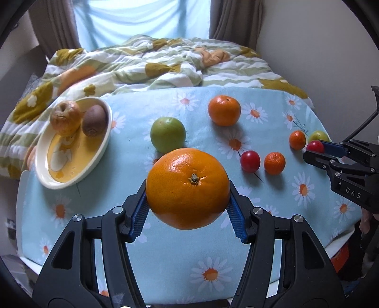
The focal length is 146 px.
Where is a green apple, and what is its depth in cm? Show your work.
Pixel: (167, 134)
Edges: (150, 140), (184, 127)
Apparent span = √((184 − 150)² + (140 − 127)²) = 36 px
Real span ≈ 5.1 cm
Depth = focal length × real span ÷ apparent span = 146 × 5.1 ÷ 36 = 20.7 cm
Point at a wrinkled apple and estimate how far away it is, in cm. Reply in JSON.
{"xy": [65, 117], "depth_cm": 18.6}
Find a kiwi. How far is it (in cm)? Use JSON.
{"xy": [94, 120], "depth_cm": 20.6}
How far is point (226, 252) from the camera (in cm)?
14.6
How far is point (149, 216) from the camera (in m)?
0.171
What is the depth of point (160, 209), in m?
0.081
